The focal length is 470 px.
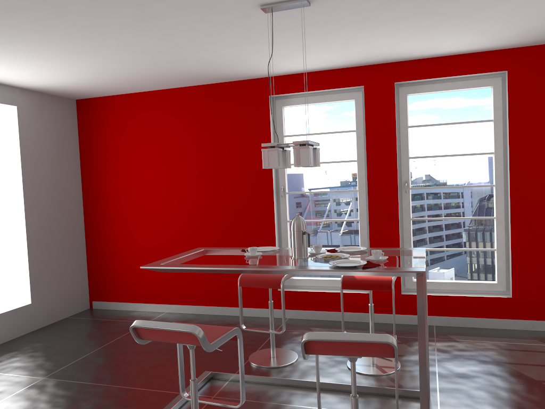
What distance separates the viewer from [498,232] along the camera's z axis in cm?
453

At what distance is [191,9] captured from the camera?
298 centimetres

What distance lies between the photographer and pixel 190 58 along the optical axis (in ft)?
13.6

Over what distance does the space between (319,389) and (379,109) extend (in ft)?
10.1

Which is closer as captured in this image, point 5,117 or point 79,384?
point 79,384

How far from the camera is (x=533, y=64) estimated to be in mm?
4254

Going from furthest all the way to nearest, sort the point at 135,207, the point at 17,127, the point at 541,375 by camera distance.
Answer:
the point at 135,207
the point at 17,127
the point at 541,375

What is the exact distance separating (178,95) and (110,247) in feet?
6.70

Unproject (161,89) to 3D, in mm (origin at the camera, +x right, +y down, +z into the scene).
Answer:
(-1277, -1320, 5432)

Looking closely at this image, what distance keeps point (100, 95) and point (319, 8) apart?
347cm

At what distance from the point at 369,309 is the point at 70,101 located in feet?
14.2

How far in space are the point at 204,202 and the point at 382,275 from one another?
10.3 feet

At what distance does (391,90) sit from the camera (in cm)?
465

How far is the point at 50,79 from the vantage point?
4672 mm

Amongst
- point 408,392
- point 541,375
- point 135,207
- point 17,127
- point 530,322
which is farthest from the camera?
point 135,207

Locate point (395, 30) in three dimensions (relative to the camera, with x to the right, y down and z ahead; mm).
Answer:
(936, -1330, 3601)

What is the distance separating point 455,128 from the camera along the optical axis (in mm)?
4603

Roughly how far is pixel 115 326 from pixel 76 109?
2.67 metres

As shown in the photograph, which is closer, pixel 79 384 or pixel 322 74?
pixel 79 384

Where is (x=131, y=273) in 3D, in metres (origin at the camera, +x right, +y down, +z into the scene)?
(-1.71, 0.84, 5.72)

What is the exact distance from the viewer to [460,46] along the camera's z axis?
417 cm

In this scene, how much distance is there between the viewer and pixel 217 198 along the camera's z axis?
17.4 ft

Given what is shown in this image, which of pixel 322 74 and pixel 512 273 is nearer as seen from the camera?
pixel 512 273
